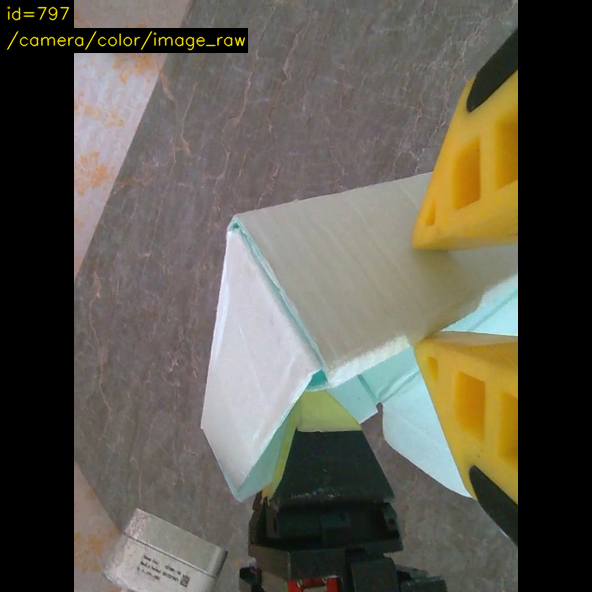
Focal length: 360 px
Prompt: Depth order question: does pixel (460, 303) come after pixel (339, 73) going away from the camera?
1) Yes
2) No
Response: 2) No

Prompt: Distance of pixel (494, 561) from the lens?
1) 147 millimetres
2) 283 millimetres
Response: 2) 283 millimetres

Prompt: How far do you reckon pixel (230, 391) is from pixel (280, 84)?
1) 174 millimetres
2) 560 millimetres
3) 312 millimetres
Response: 3) 312 millimetres

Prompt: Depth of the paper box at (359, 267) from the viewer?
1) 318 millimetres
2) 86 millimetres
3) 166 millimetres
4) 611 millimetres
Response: 2) 86 millimetres

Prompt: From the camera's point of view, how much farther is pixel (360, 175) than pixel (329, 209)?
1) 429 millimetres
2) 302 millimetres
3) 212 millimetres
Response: 3) 212 millimetres

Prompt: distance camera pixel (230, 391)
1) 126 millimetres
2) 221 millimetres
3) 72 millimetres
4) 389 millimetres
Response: 1) 126 millimetres

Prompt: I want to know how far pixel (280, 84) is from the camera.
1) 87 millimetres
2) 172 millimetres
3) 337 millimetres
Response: 3) 337 millimetres

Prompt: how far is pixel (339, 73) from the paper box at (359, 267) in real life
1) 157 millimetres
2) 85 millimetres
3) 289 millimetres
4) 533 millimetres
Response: 3) 289 millimetres

